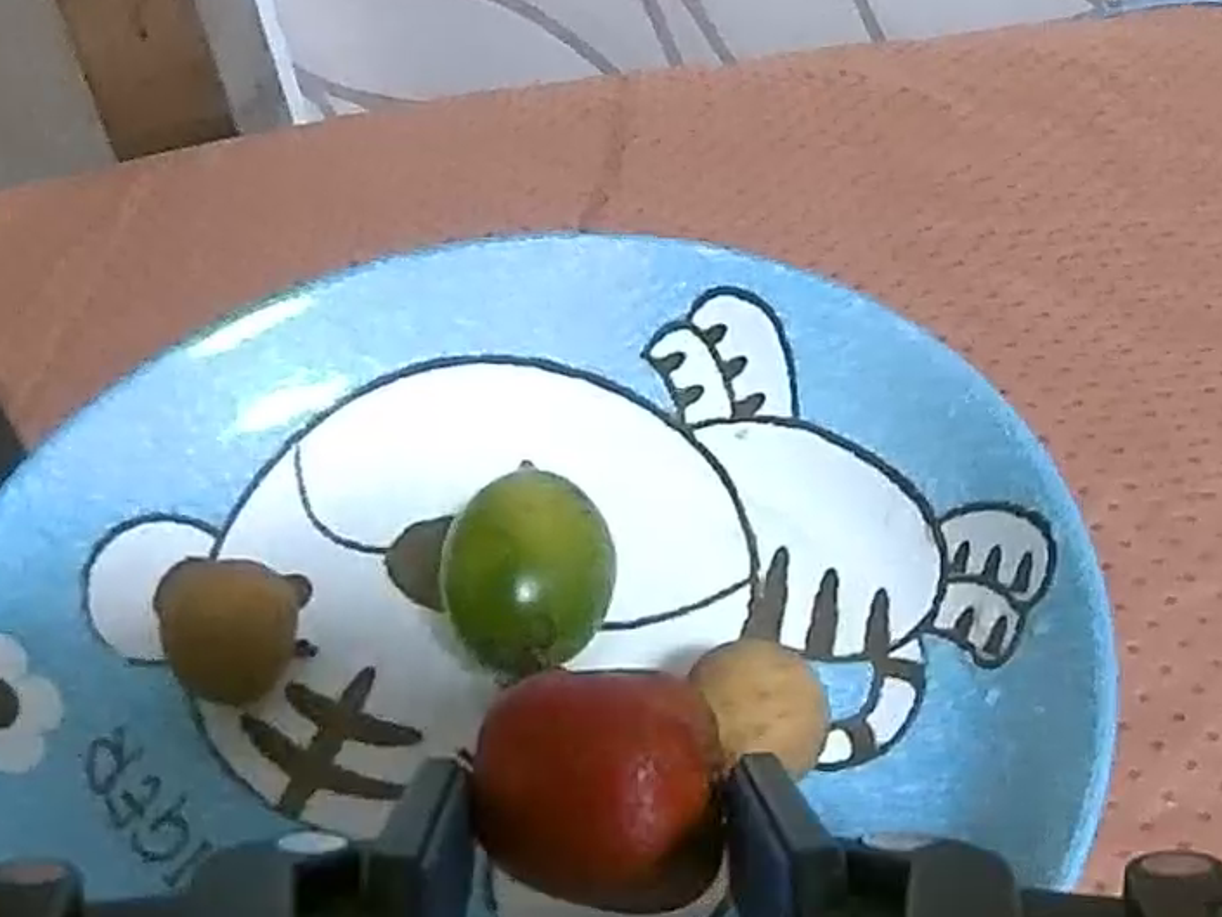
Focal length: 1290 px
**Question:** Which way do you tap the brown fruit located at (226, 633), right or left in this view, to open the gap between it and the tan fruit located at (763, 711)?
**Answer:** Left.

**Question:** In this photo, which edge of the green fruit located at (529, 567) faces toward the brown fruit located at (226, 633): left or right?
**Answer:** Left.

**Question:** To drag the blue tiger plate located at (1023, 728) toward the middle of the image, which side of it do you hold, left or right?
**Answer:** Left.

**Question:** If this photo is mirrored horizontally, which side of the green fruit located at (529, 567) will the tan fruit located at (763, 711) be on, right or left?
**Answer:** Left.

**Question:** If the blue tiger plate located at (1023, 728) were pushed to the left in the image, would it end up nearer the photo's centre?
**Answer:** Yes.

